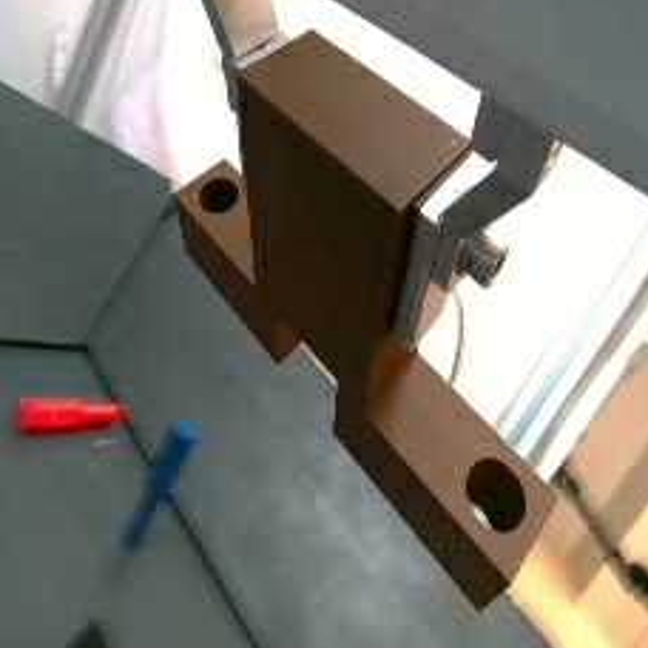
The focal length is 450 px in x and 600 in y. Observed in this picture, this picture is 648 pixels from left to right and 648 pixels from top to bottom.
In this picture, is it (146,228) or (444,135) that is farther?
(146,228)

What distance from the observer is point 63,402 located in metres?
0.418

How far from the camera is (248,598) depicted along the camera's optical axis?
1.349ft

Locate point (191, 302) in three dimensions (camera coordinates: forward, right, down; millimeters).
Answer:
(570, -171, -21)

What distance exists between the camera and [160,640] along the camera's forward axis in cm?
33.9

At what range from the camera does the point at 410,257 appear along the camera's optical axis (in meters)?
0.139

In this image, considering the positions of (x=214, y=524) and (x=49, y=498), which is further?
(x=214, y=524)

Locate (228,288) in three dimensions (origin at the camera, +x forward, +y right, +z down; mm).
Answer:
(243, -52, -15)

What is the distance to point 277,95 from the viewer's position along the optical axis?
0.485ft

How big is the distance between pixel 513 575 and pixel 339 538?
30.2 centimetres

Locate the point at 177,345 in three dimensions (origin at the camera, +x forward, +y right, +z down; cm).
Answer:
(53.8, -17.9, 1.9)

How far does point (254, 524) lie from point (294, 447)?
7.6cm

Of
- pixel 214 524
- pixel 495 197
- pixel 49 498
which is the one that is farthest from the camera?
pixel 214 524

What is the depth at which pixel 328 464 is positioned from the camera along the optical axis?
18.95 inches

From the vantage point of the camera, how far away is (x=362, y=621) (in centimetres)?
41.0

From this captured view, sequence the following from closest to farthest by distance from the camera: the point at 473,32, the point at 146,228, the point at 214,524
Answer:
the point at 473,32
the point at 214,524
the point at 146,228

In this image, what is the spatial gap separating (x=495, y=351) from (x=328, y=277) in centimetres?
42.7

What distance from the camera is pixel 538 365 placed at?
0.500 meters

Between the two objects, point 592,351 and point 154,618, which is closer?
point 154,618

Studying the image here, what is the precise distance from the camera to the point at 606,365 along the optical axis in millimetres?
472

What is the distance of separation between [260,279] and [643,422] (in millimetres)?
714

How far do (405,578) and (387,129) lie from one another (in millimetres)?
375

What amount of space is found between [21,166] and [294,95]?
1.484 ft
